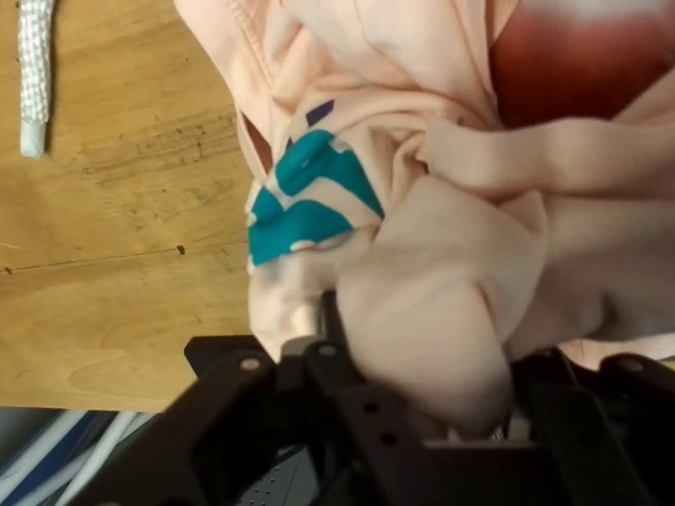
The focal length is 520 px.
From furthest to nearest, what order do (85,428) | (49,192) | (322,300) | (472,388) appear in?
1. (85,428)
2. (49,192)
3. (322,300)
4. (472,388)

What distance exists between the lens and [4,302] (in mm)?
383

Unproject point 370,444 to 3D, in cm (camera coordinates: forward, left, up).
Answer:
(8.6, -0.5, -3.2)

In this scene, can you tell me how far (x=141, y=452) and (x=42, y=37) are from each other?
22.6 centimetres

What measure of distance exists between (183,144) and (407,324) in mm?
182

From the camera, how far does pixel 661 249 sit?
131 millimetres

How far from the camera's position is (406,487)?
0.075m

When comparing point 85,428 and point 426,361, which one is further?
point 85,428

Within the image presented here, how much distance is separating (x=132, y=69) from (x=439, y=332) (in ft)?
0.661

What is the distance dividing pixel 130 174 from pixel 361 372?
212mm

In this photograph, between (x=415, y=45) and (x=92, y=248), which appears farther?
(x=92, y=248)

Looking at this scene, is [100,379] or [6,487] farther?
[6,487]

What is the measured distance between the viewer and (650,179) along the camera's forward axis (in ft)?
0.446

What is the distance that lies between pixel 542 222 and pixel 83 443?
1.158m

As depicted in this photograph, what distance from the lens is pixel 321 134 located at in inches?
6.76

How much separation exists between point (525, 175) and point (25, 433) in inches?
54.52

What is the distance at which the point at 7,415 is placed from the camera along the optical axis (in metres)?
1.130

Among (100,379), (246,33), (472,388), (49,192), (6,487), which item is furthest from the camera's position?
(6,487)

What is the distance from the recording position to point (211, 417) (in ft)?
0.322

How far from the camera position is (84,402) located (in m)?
0.440

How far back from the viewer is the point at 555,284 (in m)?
0.135

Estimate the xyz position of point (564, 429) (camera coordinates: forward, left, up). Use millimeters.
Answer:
(93, -39, -31)

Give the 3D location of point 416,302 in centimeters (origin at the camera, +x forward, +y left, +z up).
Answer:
(12.3, -1.8, -1.2)
